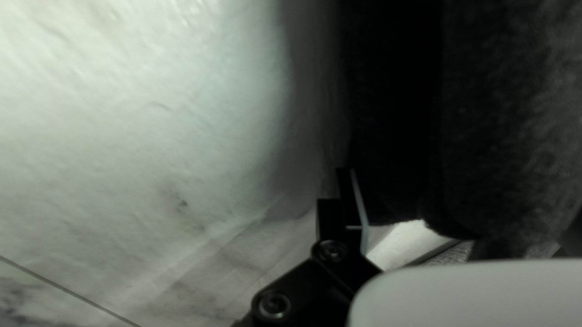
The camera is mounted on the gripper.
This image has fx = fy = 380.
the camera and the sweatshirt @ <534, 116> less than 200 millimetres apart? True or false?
True

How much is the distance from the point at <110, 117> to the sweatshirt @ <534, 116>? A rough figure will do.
98 millimetres

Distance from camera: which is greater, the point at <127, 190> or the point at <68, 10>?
The point at <127, 190>

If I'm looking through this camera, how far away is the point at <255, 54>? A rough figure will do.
107 millimetres

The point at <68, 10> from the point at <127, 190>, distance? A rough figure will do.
47 millimetres

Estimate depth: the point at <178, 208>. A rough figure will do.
119 millimetres

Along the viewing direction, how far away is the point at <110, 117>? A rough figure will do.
93 millimetres

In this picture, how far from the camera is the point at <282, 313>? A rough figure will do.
91 millimetres

